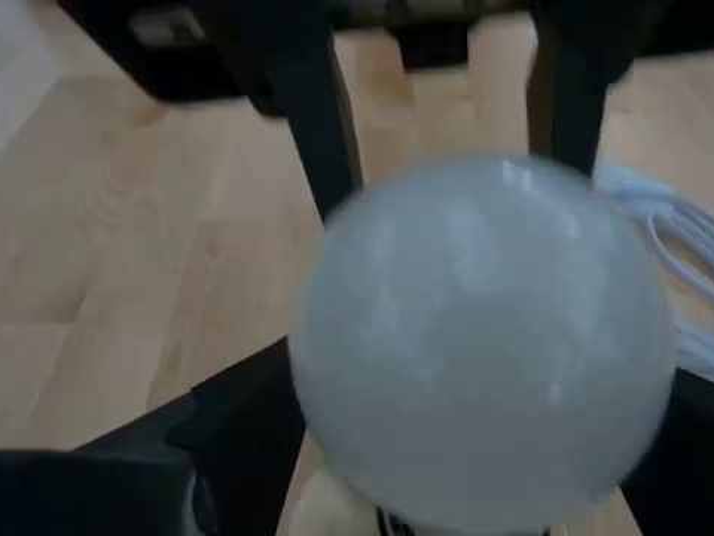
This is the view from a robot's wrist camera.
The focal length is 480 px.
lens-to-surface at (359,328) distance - 70mm
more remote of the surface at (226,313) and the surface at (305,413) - the surface at (226,313)
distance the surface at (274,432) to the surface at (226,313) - 163mm
